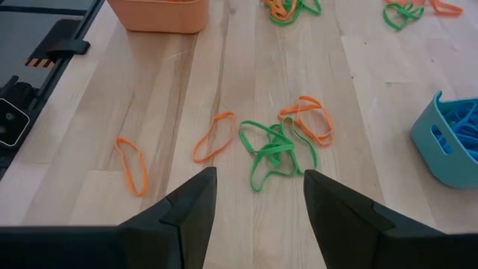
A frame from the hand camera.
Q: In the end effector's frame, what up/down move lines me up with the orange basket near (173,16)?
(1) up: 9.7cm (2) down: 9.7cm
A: (1)
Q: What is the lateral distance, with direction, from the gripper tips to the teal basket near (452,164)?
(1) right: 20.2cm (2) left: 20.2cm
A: (1)
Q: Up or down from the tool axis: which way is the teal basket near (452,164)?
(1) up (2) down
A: (2)
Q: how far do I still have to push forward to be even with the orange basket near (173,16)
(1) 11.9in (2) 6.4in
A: (1)
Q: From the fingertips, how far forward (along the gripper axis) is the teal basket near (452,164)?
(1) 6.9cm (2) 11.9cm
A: (2)
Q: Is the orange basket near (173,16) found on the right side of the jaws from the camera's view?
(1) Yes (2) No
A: (2)
